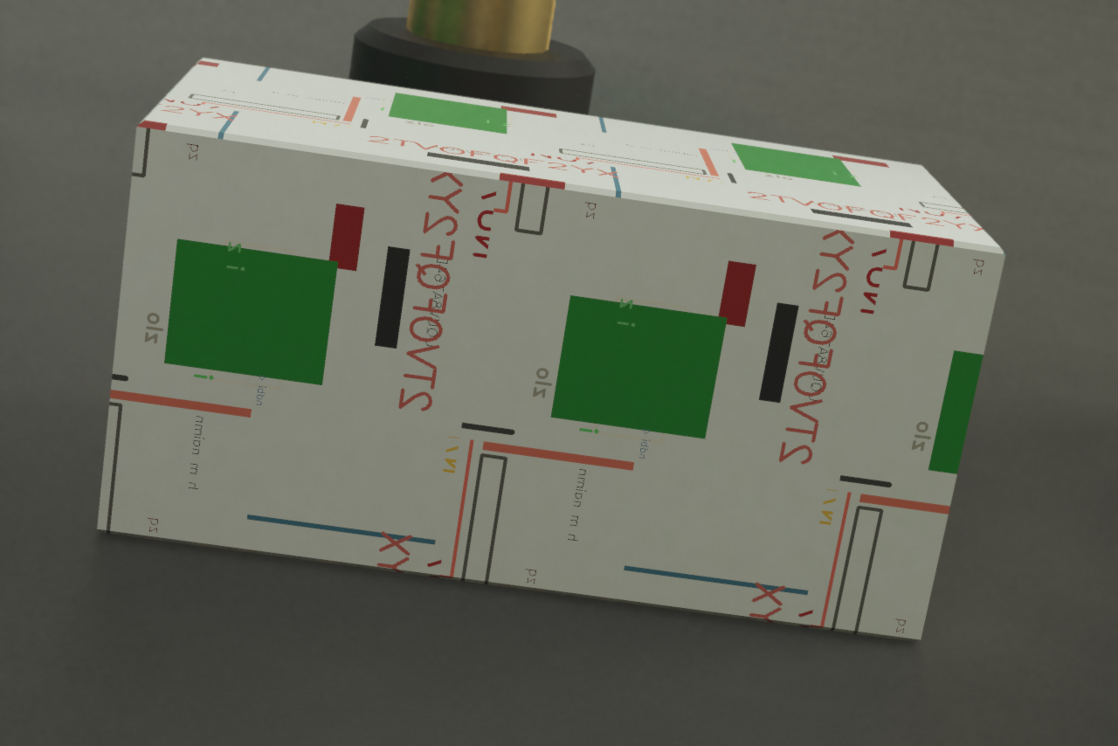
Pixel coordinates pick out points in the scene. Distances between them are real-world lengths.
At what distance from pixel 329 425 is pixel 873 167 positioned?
0.352 ft

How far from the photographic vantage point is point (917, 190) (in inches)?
13.59

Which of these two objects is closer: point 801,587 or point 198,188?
point 198,188

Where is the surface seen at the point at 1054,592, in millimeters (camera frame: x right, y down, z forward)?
(84, 37, 360)

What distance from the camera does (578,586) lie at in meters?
0.324

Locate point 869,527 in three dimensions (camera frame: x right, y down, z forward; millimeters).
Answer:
(47, 23, 322)

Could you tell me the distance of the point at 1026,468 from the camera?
1.397 feet

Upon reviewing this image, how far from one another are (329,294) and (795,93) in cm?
59.9

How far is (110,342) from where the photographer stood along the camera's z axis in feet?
1.351

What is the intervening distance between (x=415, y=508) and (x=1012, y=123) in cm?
63.2

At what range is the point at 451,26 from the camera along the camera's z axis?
62.2 centimetres

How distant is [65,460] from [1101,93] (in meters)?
0.801

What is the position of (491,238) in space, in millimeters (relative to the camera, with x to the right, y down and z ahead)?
(-10, -20, 308)

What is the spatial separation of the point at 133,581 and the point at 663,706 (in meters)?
0.079

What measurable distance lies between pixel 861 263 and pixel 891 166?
0.192 ft

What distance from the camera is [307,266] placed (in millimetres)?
309

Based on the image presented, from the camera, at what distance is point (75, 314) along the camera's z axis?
0.426m

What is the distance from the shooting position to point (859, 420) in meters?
0.317

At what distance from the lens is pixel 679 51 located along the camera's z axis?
3.137 ft
